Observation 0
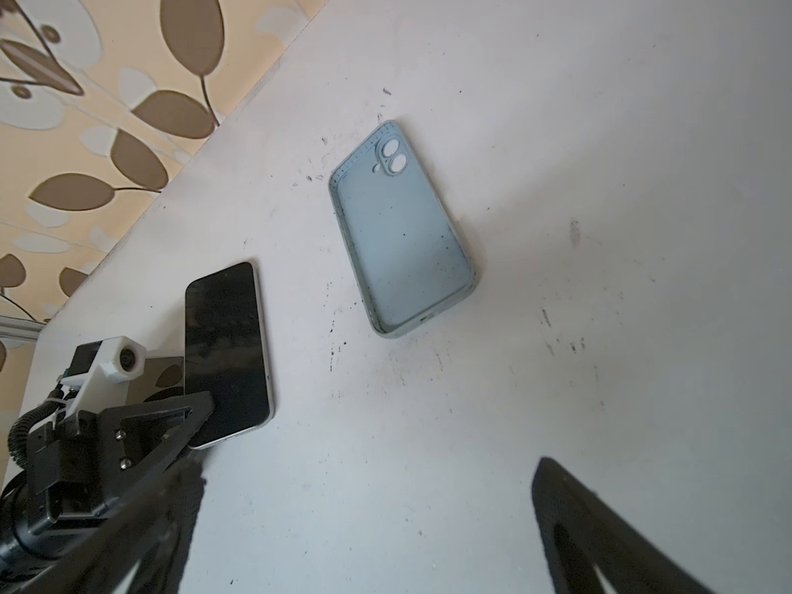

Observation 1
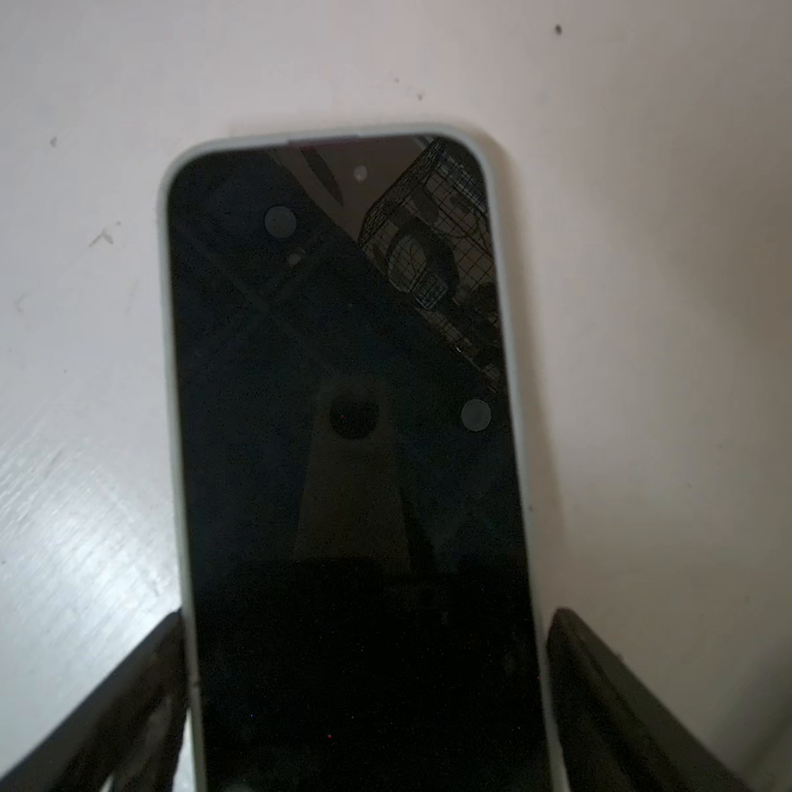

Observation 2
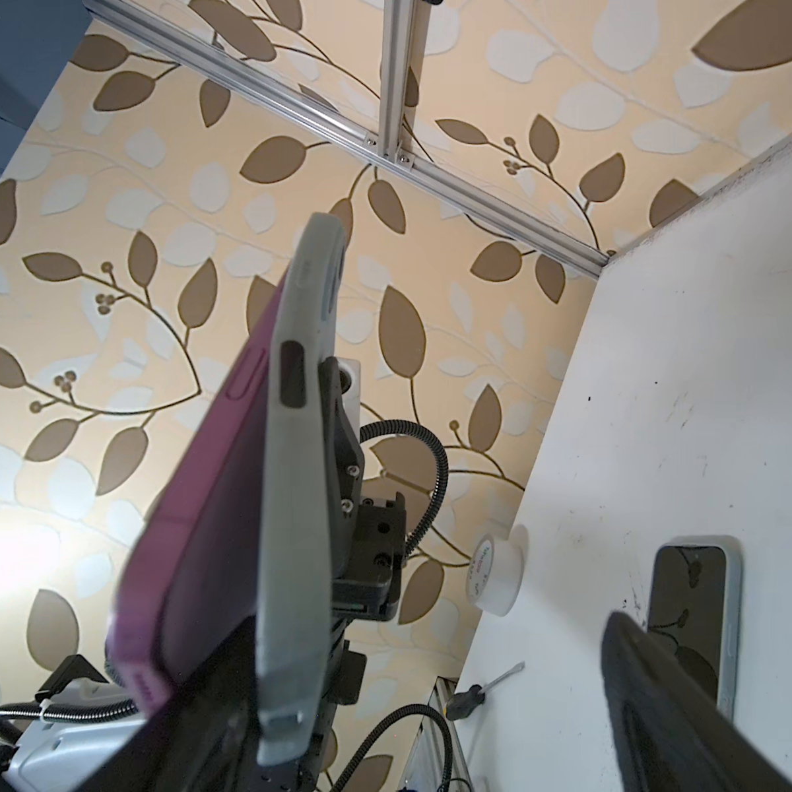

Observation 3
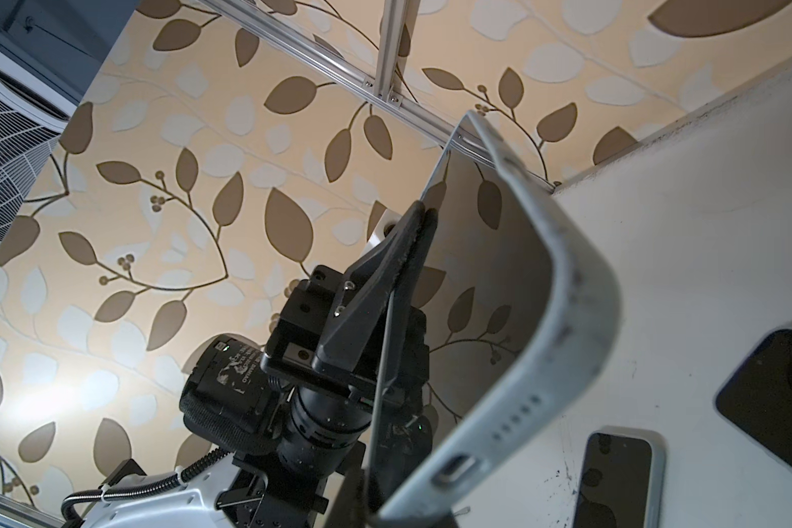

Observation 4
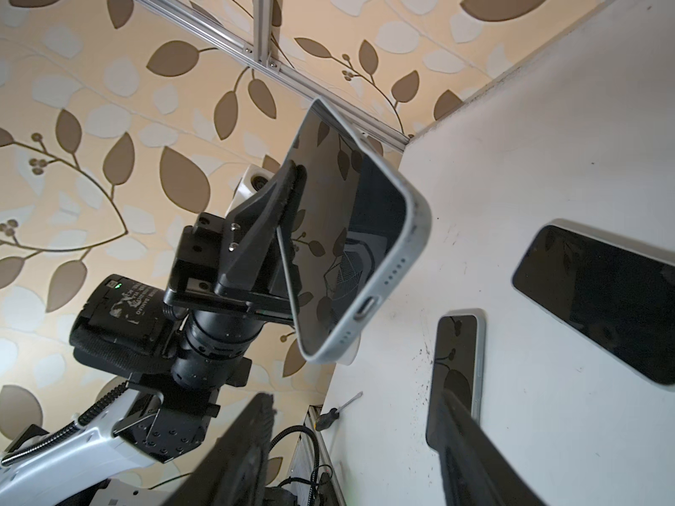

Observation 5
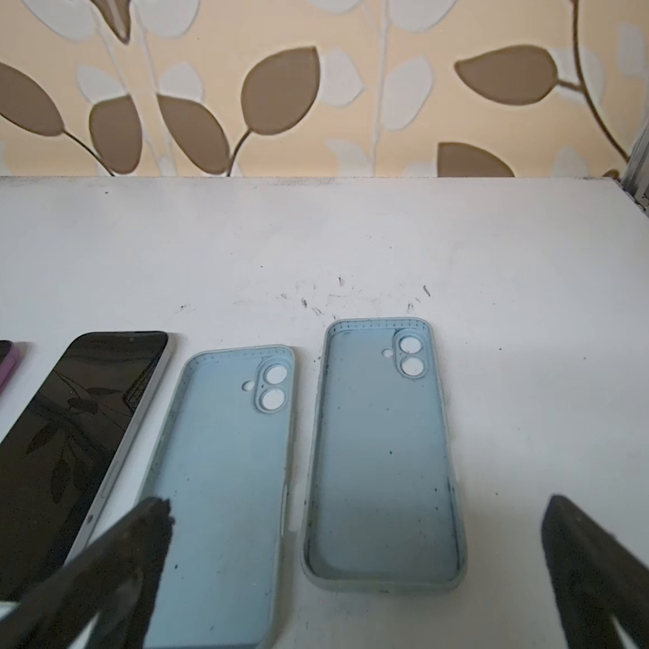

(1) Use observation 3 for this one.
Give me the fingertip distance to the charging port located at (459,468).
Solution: My estimate: 0.045 m.
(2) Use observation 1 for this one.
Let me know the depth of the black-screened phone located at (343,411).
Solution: Somewhere near 0.099 m.
